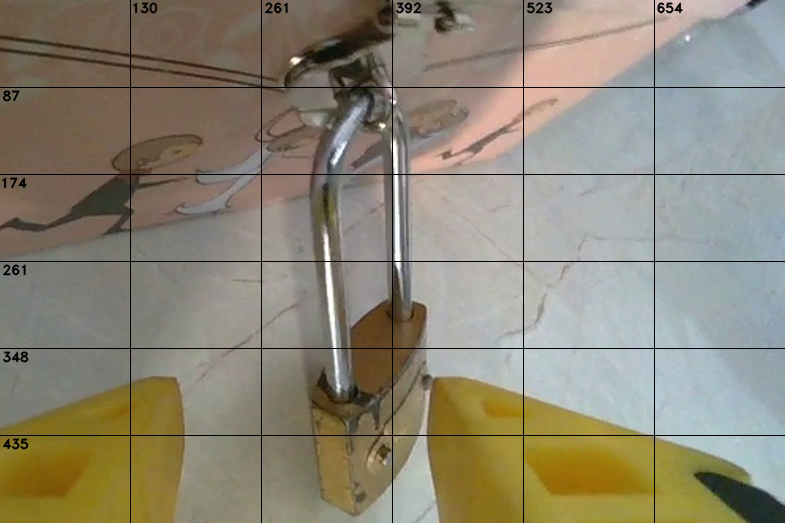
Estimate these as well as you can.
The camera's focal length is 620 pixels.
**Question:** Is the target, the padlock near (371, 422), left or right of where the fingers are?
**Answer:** Right

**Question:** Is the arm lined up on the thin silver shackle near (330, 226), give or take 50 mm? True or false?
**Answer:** True

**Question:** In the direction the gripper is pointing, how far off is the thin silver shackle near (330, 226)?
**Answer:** 9 mm

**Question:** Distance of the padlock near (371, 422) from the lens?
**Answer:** 97 mm

